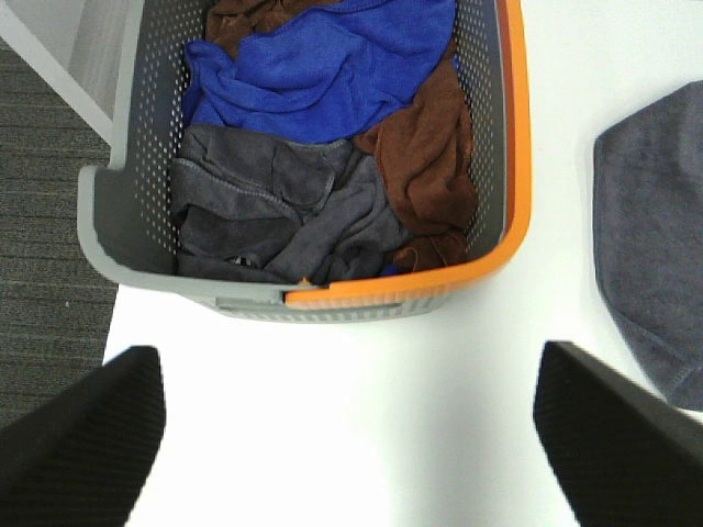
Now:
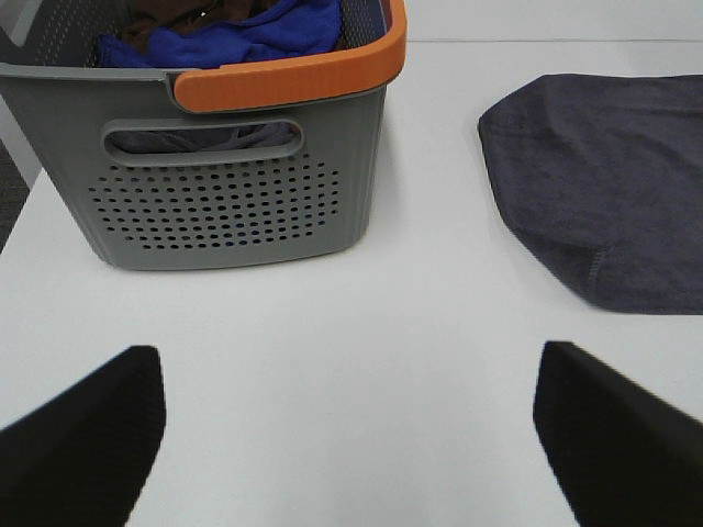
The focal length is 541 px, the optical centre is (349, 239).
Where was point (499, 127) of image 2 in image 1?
[617, 156]
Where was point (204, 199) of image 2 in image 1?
hidden
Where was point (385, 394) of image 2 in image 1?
[453, 472]
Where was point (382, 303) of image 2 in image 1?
[461, 375]
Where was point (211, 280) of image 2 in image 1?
[306, 332]
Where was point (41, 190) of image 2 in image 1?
hidden
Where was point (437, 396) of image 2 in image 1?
[499, 480]
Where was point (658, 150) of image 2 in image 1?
out of view
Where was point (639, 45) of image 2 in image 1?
out of view
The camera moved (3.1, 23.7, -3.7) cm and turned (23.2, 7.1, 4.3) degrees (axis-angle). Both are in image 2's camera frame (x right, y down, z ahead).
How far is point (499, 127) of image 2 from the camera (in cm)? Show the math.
In image 1: (617, 156)
Lens distortion: small
Corrected for the turn = (617, 156) rotated by (-23.2, -7.1, -4.3) degrees = (542, 360)
Parallax in y = 360 - 127 = 233 px
Pixels from centre = 360 - 239 = 121 px
Depth = (focal length * move down - pixels from centre * move ahead) / parallax = (541 * 23.7 - 121 * (-3.7)) / 233 = (12821.7 - (-447.7)) / 233 = 13269.4 / 233 = 57.0 cm
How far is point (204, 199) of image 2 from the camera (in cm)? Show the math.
In image 1: hidden, so can't triangulate
Depth by eye: about 38.0 cm
